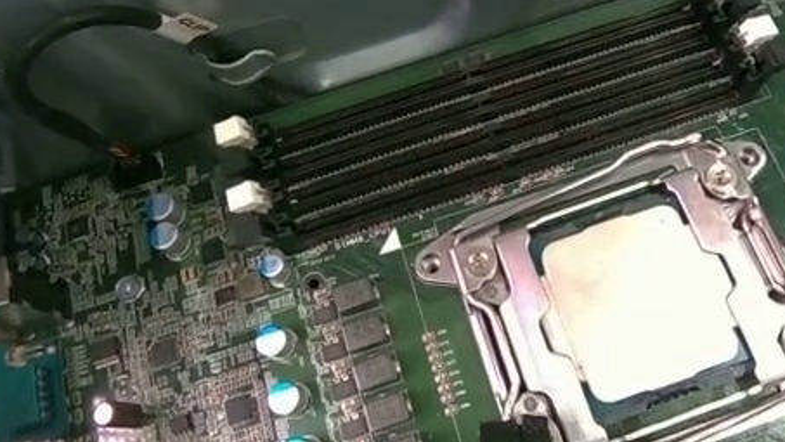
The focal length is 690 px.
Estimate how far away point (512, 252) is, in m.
0.182
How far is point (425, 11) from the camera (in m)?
0.198
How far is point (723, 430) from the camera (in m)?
0.166
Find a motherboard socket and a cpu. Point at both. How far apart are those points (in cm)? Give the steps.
Motherboard socket: pixel (487, 302), depth ≈ 18.0 cm
Cpu: pixel (643, 302), depth ≈ 17.3 cm
Offset across the image ≈ 3.9 cm
Depth offset = 18.0 - 17.3 = 0.7 cm
Straight-line distance = sqrt(offset across the image^2 + depth offset^2) = sqrt(3.9^2 + 0.7^2) = 4.0 cm
